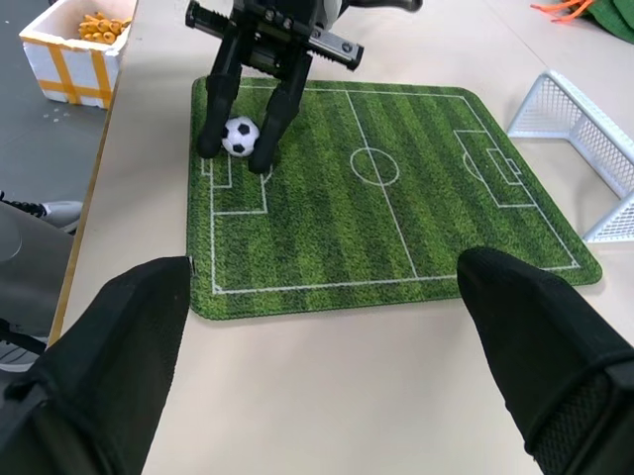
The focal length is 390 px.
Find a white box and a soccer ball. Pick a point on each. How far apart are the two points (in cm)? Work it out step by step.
White box: at (76, 35), depth ~ 131.0 cm
Soccer ball: at (241, 137), depth ~ 23.0 cm
Gap in the image plane ~ 97.3 cm
Depth gap = 131.0 - 23.0 = 108.0 cm
Straight-line distance = sqrt(gap in the image plane**2 + depth gap**2) = sqrt(97.3**2 + 108.0**2) = 145.4 cm
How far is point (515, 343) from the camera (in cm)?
7.8
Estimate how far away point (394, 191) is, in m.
0.250
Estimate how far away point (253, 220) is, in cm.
21.9
